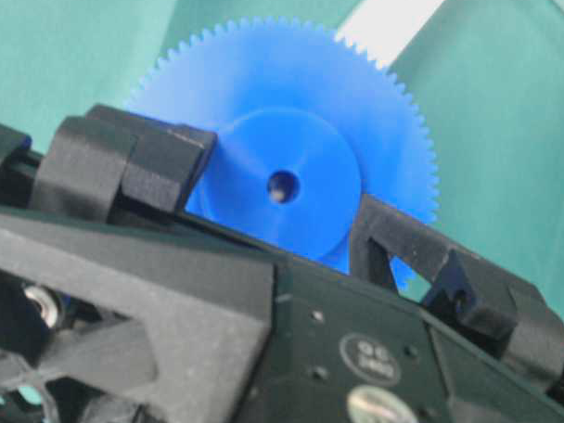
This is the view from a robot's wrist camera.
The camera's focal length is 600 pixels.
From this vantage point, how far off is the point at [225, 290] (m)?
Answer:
Roughly 0.096 meters.
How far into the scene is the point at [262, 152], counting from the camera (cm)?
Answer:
17.0 centimeters or so.
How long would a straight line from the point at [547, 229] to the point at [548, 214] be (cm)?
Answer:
roughly 0.8 centimeters
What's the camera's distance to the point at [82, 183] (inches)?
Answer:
Roughly 4.5 inches.
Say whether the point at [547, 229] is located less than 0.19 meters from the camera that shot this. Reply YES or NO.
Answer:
NO
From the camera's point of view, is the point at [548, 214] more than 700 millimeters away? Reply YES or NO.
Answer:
NO
